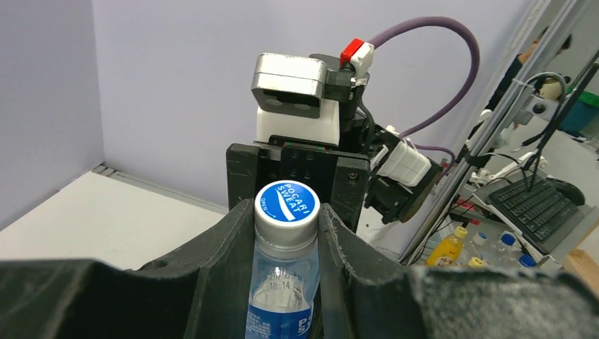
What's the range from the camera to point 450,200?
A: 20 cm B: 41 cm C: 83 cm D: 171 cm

C: 83 cm

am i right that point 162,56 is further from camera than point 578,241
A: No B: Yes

B: Yes

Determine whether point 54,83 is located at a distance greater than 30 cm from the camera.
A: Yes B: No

A: Yes

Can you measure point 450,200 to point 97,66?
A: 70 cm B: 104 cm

B: 104 cm

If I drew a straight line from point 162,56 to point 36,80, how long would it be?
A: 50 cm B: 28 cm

B: 28 cm

